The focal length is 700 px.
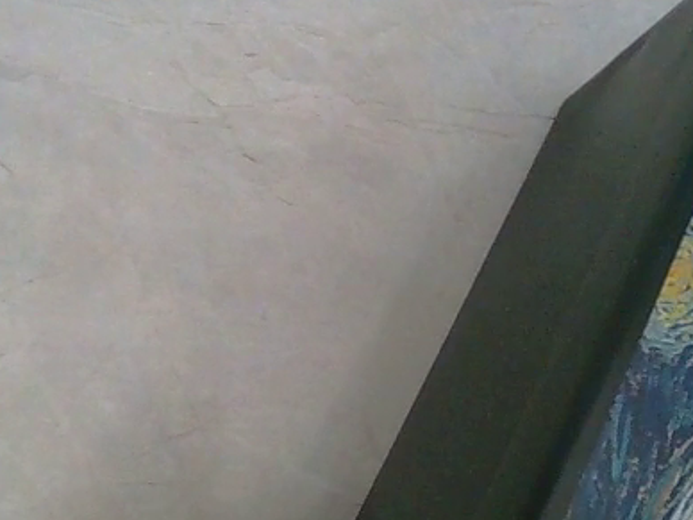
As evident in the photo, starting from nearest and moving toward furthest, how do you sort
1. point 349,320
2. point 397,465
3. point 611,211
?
1. point 611,211
2. point 397,465
3. point 349,320

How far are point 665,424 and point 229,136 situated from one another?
129 mm

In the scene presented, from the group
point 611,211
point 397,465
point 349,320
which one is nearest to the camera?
point 611,211

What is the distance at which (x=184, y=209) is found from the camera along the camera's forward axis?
0.595 ft

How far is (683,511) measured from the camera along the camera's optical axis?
10.1 cm

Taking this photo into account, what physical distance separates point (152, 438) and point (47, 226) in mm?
60

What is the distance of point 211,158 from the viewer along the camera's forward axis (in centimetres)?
18.7

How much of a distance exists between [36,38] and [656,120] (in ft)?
0.489

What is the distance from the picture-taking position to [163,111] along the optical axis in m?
0.186

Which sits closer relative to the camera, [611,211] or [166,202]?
[611,211]

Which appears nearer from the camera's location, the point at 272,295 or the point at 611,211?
the point at 611,211

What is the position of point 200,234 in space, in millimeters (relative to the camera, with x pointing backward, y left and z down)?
(-181, 38, -6)

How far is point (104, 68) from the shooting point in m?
0.185

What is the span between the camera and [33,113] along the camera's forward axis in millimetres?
178

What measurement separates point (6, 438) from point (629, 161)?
0.477ft

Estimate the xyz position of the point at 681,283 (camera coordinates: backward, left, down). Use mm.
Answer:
(-108, -49, 4)

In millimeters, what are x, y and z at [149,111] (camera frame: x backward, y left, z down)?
(-185, 52, -39)

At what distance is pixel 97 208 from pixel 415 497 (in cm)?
10.5

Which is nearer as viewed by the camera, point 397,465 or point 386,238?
point 397,465

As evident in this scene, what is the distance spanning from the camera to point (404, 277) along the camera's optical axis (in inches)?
7.56

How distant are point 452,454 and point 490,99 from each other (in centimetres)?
11.7

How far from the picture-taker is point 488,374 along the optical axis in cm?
14.0

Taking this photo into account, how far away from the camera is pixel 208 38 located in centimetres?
19.5
